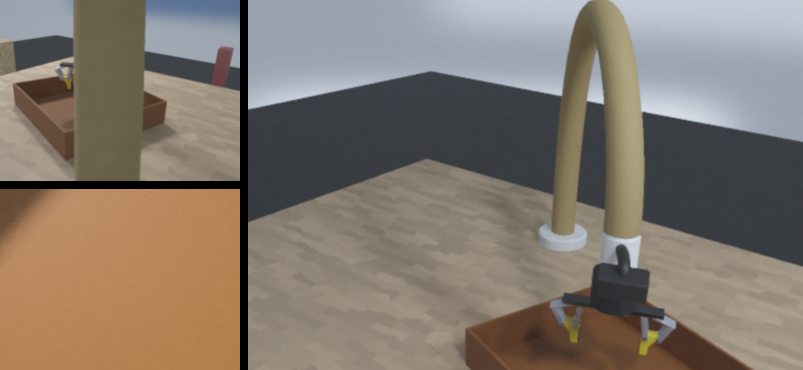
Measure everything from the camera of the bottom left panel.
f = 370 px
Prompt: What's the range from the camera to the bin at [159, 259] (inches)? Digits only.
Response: 7.1

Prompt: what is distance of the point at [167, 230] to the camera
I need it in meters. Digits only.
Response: 0.178

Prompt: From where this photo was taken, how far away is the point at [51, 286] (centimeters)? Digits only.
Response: 18.8

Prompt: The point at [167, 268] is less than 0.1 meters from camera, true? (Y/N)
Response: N

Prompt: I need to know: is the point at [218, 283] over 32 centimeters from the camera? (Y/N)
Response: N

